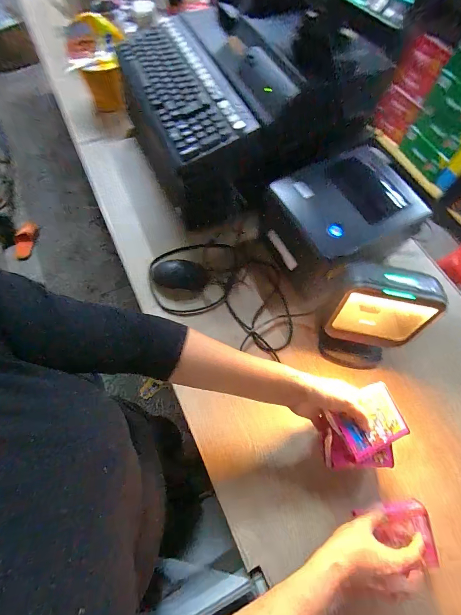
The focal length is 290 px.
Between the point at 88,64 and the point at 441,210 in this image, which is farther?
the point at 441,210

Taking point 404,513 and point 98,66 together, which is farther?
point 98,66

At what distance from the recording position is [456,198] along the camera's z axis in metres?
1.60

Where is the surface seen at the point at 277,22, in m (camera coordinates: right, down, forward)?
(0.086, -0.523, 0.537)

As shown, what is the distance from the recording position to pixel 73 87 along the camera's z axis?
0.81m

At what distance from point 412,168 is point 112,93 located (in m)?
1.79

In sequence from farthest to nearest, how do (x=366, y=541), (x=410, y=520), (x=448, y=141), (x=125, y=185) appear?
(x=448, y=141) > (x=125, y=185) > (x=410, y=520) > (x=366, y=541)

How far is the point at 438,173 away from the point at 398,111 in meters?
0.45

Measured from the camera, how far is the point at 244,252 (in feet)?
2.05

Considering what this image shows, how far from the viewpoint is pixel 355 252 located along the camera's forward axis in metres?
0.54

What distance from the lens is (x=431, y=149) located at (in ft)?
5.39

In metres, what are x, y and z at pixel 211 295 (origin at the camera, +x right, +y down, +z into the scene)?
(-0.038, -0.025, 0.600)

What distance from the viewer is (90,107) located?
0.82 meters

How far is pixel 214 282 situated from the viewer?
0.61 m

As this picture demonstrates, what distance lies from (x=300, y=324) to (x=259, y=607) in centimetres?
40.3

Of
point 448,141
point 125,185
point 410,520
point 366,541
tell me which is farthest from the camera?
point 448,141

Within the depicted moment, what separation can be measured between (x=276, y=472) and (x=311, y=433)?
8.8 cm

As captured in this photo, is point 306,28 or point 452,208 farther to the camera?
point 452,208

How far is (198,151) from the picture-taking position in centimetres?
49.7

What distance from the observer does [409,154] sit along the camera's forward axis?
5.933 feet

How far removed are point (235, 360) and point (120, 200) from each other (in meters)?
0.54

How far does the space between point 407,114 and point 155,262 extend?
1956 mm

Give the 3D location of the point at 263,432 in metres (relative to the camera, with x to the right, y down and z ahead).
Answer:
(0.057, 0.216, 0.508)
